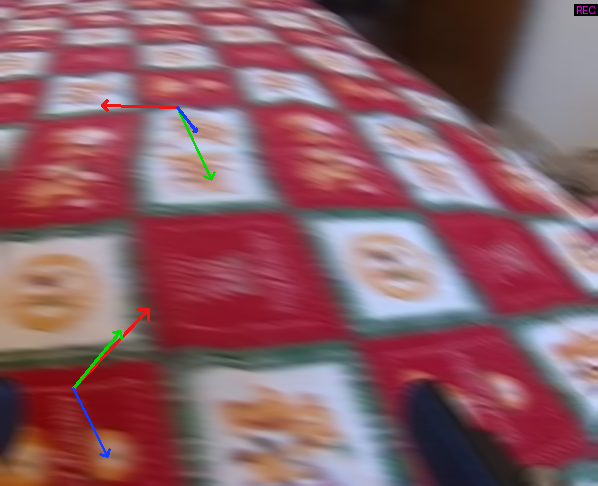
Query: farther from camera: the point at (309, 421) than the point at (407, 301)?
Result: No
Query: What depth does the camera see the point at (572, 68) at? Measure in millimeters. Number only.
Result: 1623
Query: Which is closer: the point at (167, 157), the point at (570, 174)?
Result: point at (167, 157)
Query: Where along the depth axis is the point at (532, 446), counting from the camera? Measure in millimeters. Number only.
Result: 201
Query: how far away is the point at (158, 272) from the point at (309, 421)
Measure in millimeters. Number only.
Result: 115
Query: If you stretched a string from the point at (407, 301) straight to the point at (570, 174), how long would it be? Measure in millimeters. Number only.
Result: 1655
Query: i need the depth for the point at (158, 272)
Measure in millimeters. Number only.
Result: 241
